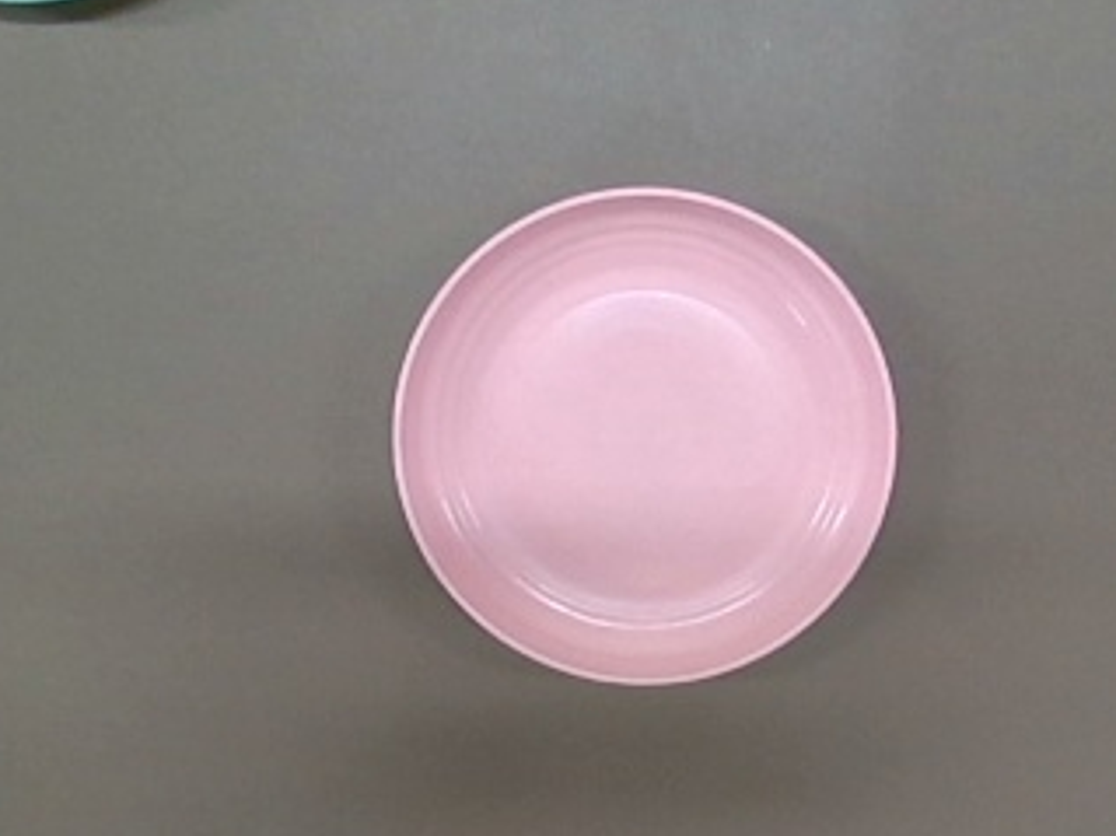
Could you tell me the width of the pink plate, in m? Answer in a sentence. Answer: The estimated width of the pink plate is 0.197 meters.
